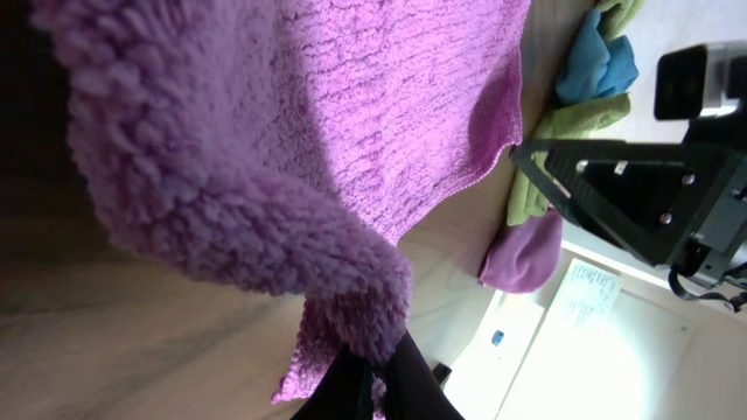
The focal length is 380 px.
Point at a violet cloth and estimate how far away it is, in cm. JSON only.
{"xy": [522, 260], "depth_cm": 53.4}
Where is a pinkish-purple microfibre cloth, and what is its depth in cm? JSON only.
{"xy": [286, 120], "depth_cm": 10.4}
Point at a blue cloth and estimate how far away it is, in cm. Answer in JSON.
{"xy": [600, 71], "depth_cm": 45.8}
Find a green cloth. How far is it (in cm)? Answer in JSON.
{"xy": [572, 121], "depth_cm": 45.4}
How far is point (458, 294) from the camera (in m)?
0.48
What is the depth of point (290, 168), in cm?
11.3
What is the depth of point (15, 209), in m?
0.06
